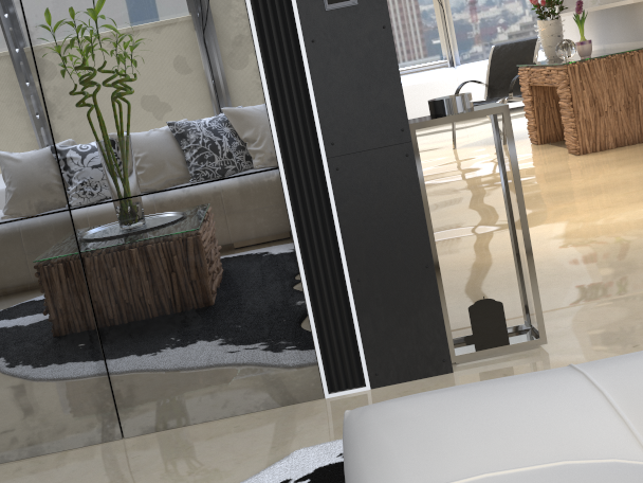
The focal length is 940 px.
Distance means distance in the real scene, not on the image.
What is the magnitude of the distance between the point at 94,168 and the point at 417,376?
1.30 meters

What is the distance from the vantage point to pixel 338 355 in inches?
128

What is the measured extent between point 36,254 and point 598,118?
5.57 m

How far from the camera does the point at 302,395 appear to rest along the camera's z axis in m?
3.26

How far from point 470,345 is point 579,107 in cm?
475

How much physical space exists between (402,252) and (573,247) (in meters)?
1.79

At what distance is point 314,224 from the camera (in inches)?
125

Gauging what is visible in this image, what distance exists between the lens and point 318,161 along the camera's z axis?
10.3 ft

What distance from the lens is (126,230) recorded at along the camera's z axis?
3121 mm

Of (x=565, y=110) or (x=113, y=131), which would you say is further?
(x=565, y=110)

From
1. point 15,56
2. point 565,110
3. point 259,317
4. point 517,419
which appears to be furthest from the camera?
point 565,110

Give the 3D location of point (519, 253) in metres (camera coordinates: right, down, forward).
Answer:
(0.69, 0.04, 3.26)

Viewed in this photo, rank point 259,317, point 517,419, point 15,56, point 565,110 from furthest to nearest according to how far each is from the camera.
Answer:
point 565,110
point 259,317
point 15,56
point 517,419

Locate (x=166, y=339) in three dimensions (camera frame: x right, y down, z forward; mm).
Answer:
(-527, 332, 3192)

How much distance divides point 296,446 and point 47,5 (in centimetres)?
160

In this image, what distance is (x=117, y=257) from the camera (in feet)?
10.3

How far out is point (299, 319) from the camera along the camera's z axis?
126 inches

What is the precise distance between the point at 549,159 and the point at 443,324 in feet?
15.8

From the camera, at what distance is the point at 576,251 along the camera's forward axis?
4.59m

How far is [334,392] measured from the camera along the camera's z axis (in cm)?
327

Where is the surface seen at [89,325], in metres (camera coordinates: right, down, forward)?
(-0.78, 0.28, 3.17)

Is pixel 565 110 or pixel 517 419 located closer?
pixel 517 419
